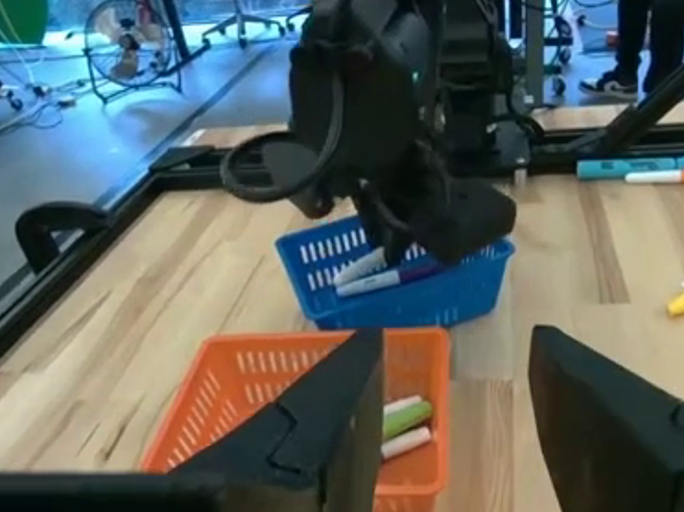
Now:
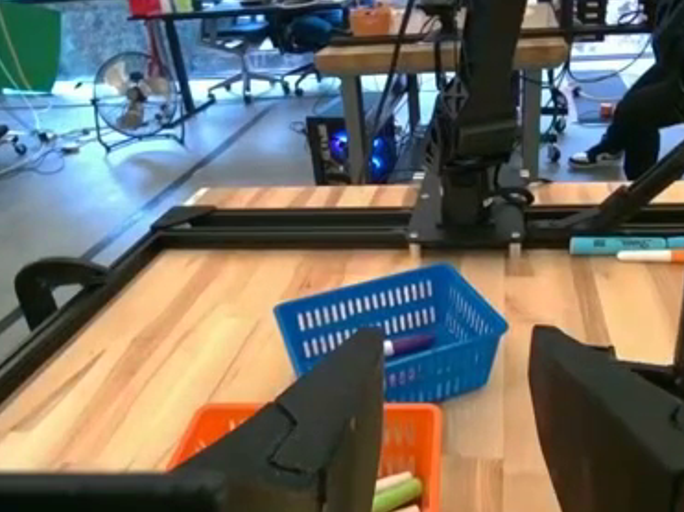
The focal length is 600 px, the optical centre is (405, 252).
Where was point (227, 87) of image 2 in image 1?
[222, 31]
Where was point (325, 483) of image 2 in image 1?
on the gripper
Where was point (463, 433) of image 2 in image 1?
[472, 356]
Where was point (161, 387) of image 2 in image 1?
[169, 324]
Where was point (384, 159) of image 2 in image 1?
hidden
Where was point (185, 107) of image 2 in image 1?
[180, 54]
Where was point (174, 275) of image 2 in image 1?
[176, 215]
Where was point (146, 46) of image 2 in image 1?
out of view
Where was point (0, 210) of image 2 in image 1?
[2, 167]
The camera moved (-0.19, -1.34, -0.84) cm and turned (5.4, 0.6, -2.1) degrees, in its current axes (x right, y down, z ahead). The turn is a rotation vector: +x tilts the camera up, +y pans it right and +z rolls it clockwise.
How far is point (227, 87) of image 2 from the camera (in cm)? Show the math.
In image 1: (222, 31)
Lens distortion: small
With the camera's turn undone = (222, 31) rotated by (-5.4, -0.6, 2.1) degrees = (228, 86)
Shift in x = 228 - 227 = 1 px, too small to triangulate
Depth ~ 486.0 cm
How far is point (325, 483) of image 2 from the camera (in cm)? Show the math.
In image 1: it moves with the camera, so can't triangulate
Depth ~ 6.1 cm
